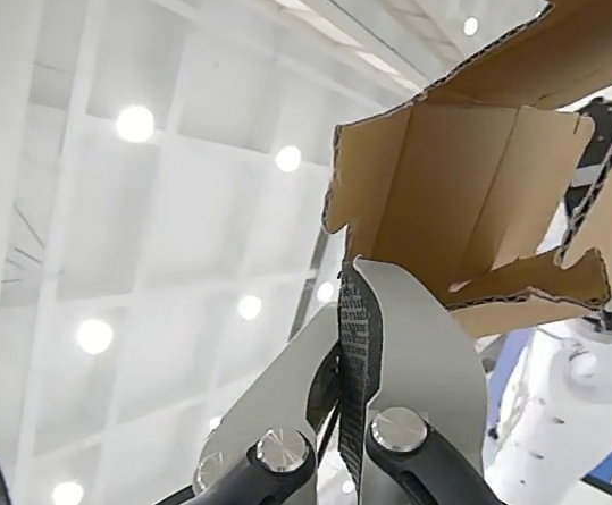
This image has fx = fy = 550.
What's farther from the viewpoint: the point at (x=299, y=41) or the point at (x=41, y=263)?
the point at (x=299, y=41)
how far the point at (x=242, y=272) from the point at (x=41, y=263)
roughly 1.62 meters
I'm trying to tell which is farther from the camera, the point at (x=42, y=460) or the point at (x=263, y=447).
the point at (x=42, y=460)
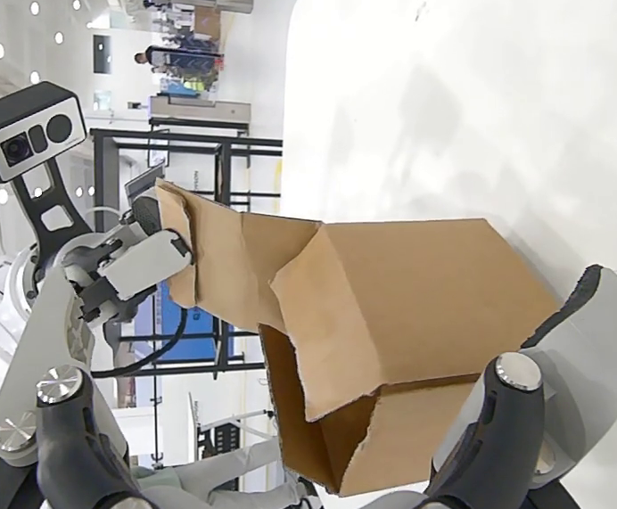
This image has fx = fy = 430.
What's farther from the viewpoint: the point at (x=30, y=365) or the point at (x=339, y=393)?
the point at (x=339, y=393)
how far the point at (x=30, y=365) from the point at (x=540, y=434)
roughly 0.10 meters
I'm trying to tell which is farther from the camera, the point at (x=463, y=247) or the point at (x=571, y=327).
the point at (x=463, y=247)
